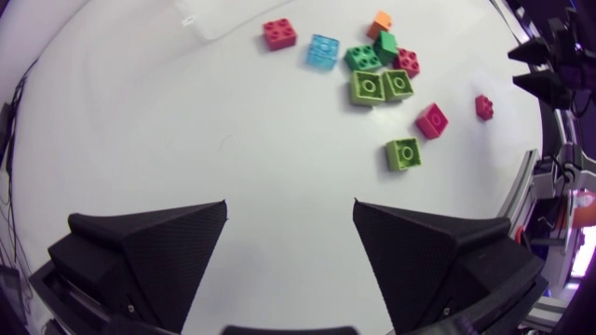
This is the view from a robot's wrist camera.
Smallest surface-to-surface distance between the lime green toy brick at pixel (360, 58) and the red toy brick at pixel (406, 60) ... 2.9cm
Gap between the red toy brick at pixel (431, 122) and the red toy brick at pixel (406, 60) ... 4.3cm
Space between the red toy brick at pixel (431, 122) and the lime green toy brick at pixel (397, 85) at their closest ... 2.4cm
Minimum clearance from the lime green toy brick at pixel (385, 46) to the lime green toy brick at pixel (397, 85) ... 1.5cm
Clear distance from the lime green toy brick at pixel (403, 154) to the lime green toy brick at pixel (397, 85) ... 4.6cm
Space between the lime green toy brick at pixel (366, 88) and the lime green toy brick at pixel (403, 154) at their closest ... 4.2cm
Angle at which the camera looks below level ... 82 degrees
